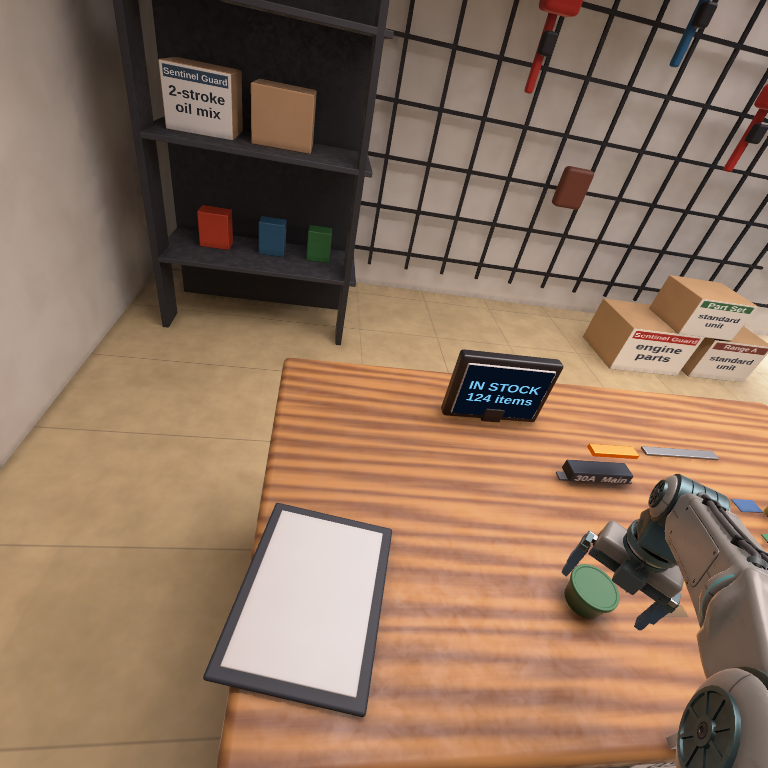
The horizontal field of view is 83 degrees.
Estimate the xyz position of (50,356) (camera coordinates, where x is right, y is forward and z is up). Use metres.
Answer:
(-1.616, 2.094, 0.133)

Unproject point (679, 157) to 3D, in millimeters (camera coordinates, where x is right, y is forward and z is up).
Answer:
(2277, 3329, 1745)

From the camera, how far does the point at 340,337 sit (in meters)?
2.962

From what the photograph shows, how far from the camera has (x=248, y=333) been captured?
114.98 inches

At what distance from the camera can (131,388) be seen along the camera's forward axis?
7.605ft

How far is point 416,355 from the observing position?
3079 millimetres

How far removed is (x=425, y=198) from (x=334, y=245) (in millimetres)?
928

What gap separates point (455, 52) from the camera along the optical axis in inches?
110.52

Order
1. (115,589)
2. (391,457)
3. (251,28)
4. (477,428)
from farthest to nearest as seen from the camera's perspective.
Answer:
(251,28) → (115,589) → (477,428) → (391,457)

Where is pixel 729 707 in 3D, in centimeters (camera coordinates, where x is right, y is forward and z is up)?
(20.4, 25.5, -19.1)

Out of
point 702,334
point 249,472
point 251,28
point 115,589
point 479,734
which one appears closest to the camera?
point 479,734

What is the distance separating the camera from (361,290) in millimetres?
3738

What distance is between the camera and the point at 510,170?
328.4 cm

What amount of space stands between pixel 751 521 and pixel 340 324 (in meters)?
2.290

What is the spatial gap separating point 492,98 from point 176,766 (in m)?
3.851

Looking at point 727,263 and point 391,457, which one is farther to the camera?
point 727,263

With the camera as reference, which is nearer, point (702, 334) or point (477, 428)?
point (477, 428)

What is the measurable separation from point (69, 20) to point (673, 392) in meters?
4.288

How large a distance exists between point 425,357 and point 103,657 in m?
2.334

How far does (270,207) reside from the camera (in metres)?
2.873

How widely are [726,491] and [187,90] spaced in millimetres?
2808

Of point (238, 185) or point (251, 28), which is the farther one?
point (238, 185)

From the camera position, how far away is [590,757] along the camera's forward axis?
688mm
